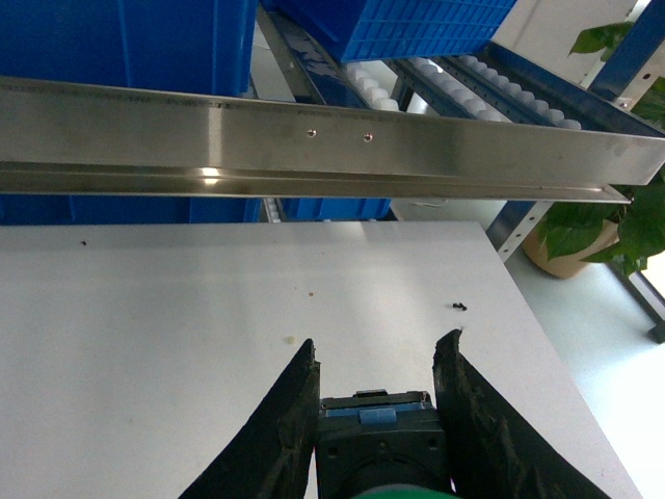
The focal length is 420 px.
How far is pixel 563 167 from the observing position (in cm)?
55.1

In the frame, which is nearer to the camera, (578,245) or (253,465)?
(253,465)

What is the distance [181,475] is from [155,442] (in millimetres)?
34

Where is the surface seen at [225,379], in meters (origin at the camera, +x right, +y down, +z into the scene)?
(-0.102, 0.111, 0.374)

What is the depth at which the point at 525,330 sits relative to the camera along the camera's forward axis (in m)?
0.515

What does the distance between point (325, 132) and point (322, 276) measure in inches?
6.60

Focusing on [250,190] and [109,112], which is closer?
[109,112]

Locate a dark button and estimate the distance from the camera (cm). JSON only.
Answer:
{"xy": [376, 437], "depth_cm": 8.1}

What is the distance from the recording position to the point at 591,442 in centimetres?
43.4

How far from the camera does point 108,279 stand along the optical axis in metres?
0.411

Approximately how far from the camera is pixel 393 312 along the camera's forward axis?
47.8 centimetres

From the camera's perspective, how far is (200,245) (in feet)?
1.521

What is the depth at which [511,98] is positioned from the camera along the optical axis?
73.0 cm

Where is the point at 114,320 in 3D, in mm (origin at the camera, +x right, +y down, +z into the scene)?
(-208, 59, 385)

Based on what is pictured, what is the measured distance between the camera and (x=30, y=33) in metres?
0.292

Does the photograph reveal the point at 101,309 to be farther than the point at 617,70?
No

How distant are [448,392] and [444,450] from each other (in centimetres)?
1.2
